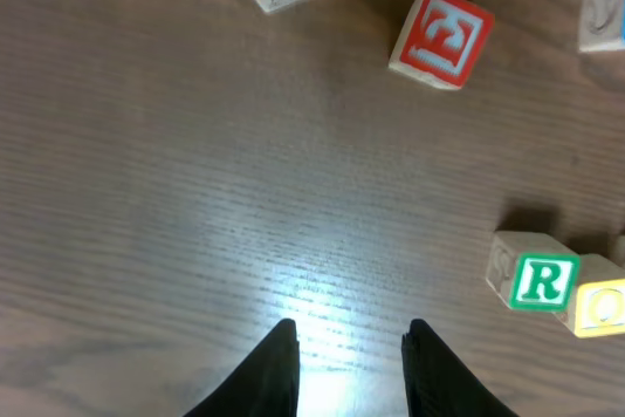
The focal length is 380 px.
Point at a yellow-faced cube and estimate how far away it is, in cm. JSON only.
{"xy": [601, 313], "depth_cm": 18.6}
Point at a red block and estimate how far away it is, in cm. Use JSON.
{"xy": [447, 24], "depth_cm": 14.6}
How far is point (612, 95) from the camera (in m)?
0.186
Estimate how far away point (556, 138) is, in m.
0.191
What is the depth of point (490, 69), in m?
0.180
